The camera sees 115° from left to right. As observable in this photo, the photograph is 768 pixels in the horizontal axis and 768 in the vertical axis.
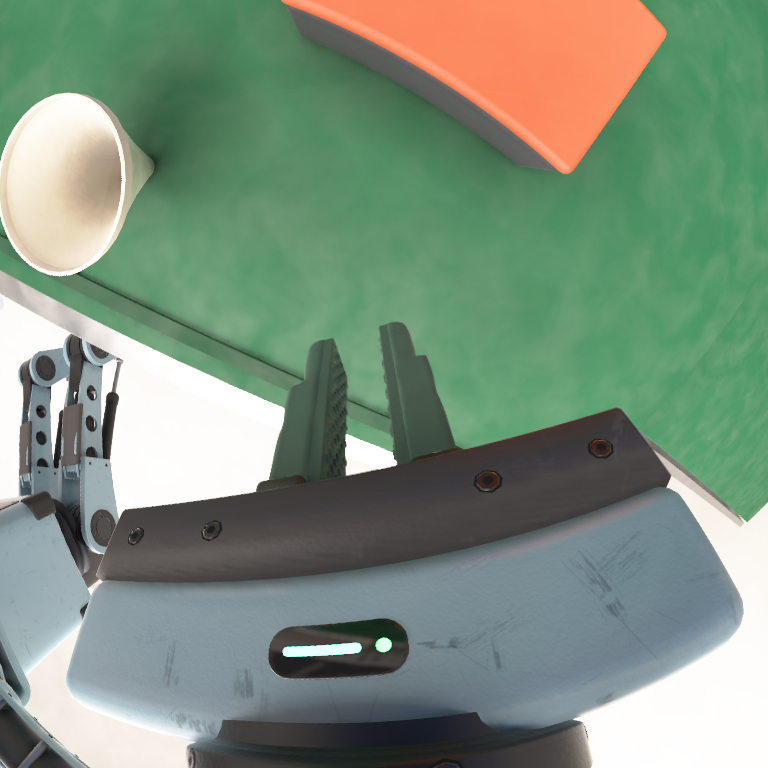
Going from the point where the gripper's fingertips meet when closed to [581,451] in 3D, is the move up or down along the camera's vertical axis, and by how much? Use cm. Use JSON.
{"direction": "down", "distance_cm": 2.4}

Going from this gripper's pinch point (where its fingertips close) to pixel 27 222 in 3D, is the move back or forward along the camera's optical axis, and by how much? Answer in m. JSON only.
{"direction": "back", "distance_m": 0.030}

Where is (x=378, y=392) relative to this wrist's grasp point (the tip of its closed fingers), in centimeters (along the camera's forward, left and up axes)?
(14.0, -0.4, -1.9)

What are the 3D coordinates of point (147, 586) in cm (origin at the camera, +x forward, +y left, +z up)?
(5.3, 4.3, -3.7)

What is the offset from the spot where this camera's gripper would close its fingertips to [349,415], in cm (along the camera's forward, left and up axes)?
(14.7, 1.9, -3.7)

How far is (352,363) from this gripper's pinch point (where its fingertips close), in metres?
0.12

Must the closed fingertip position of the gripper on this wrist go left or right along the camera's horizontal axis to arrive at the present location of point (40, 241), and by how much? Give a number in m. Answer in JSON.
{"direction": "left", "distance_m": 0.167}

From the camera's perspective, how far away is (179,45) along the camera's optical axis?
0.463 ft

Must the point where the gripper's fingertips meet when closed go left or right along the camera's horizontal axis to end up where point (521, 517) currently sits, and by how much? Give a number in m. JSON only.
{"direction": "right", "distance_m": 0.029}

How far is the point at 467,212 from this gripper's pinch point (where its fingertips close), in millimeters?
132

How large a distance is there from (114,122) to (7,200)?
8.1cm

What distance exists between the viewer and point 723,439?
48.9 cm

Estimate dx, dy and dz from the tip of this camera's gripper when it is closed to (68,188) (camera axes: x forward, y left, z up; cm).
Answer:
(-1.2, 16.5, 9.5)

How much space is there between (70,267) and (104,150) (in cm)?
7.7

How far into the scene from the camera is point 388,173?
0.669 ft

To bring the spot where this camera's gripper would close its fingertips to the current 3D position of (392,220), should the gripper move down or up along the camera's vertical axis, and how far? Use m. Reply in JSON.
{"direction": "up", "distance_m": 0.088}

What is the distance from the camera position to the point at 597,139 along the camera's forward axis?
19.0 centimetres

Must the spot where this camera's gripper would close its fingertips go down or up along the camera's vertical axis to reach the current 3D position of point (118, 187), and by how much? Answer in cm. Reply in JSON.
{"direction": "up", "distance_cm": 10.6}

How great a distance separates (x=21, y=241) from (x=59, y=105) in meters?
0.07

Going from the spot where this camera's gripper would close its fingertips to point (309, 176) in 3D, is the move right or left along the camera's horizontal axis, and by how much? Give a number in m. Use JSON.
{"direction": "left", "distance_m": 0.036}
